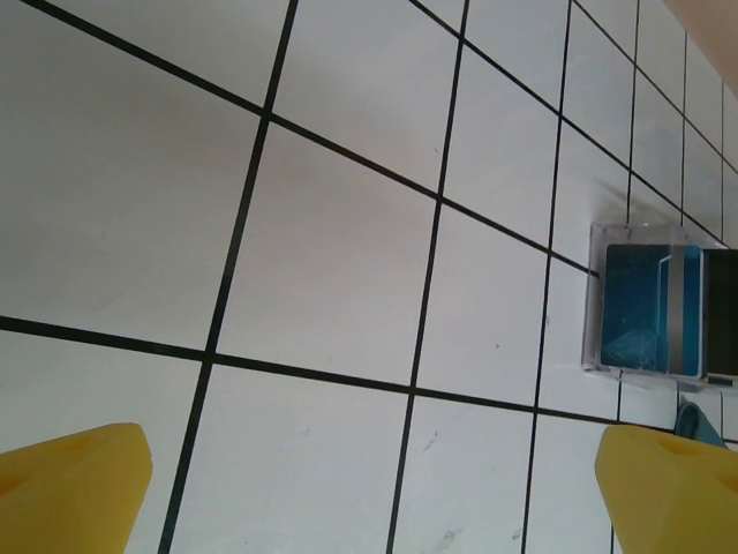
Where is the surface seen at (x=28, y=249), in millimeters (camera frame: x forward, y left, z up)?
(138, 104, 9)

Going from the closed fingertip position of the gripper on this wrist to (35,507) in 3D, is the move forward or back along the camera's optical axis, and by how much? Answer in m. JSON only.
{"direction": "back", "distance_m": 0.030}

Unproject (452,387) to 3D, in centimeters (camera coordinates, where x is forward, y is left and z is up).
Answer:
(23.6, -4.4, -5.6)

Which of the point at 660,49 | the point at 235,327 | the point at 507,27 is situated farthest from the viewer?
the point at 660,49

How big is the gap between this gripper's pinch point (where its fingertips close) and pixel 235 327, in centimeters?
9.6

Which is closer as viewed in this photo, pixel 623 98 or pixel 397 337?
pixel 397 337

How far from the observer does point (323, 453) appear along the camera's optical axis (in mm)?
191

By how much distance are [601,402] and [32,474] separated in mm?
334

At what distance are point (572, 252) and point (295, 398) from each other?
0.728ft

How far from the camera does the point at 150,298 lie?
6.19 inches

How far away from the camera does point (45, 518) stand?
66 millimetres

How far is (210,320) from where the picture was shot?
0.168m

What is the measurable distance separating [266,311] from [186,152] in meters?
0.067

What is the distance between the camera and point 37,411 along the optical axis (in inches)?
5.38

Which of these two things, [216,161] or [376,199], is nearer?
[216,161]

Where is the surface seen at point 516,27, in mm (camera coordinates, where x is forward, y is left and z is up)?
(294, -97, 164)

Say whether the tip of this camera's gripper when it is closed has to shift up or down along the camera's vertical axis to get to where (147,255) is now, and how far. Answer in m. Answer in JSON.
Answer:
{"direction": "up", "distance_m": 0.043}

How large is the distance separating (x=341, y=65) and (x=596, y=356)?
0.246 meters

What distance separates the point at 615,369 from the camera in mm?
300

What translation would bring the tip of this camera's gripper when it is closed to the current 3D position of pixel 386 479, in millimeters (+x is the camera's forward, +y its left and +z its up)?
(114, -8, -57)

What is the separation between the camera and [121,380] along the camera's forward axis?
150 mm

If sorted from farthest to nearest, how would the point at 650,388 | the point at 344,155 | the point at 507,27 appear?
1. the point at 650,388
2. the point at 507,27
3. the point at 344,155

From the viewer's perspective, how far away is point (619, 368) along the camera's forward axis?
0.298 meters

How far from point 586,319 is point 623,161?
0.144m

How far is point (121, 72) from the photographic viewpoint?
0.516ft

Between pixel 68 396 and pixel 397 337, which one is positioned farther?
pixel 397 337

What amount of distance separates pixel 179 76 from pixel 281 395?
0.419 ft
